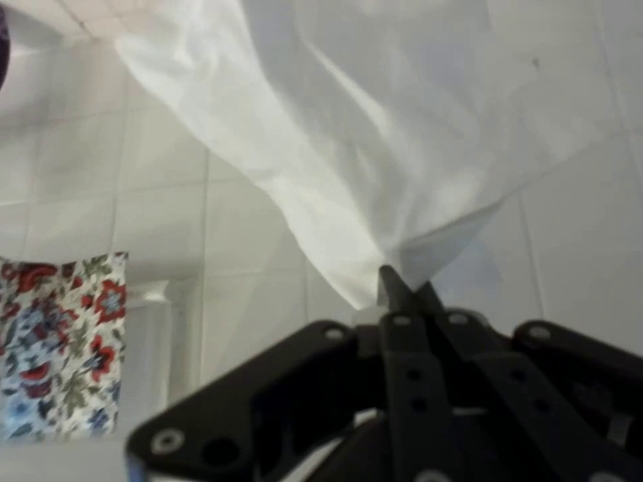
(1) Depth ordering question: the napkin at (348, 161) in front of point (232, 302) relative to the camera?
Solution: Yep.
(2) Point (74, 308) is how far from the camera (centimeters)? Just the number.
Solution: 49.6
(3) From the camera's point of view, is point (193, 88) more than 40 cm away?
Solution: Nope.
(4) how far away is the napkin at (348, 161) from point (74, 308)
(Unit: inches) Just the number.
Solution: 16.8
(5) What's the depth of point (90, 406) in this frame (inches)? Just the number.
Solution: 18.1
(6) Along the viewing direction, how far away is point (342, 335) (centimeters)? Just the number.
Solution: 11.9
